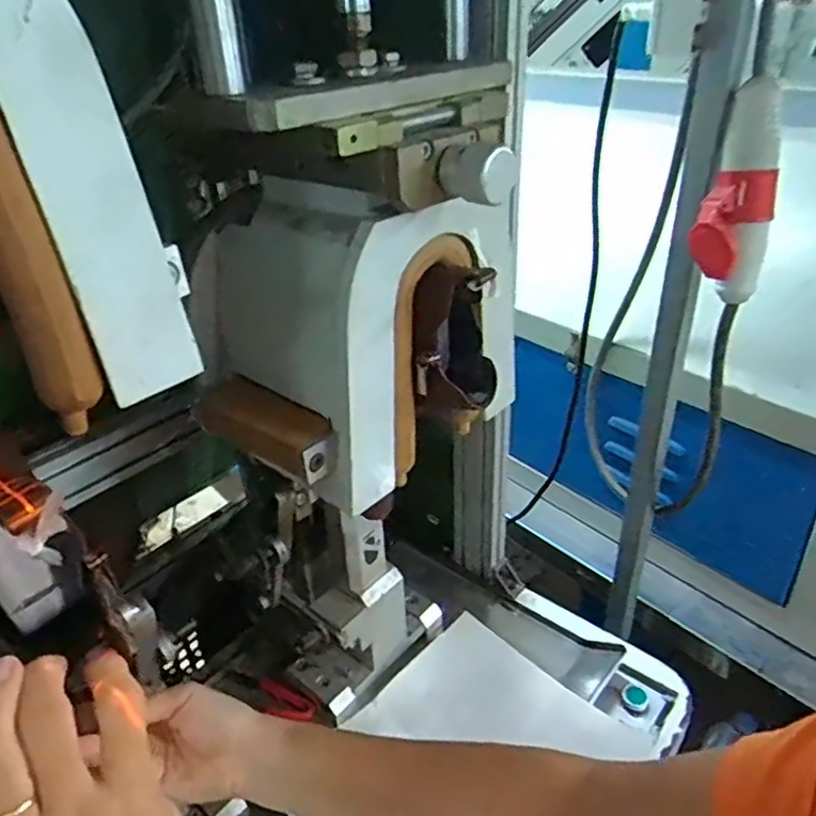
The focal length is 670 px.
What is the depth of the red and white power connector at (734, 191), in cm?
61.9
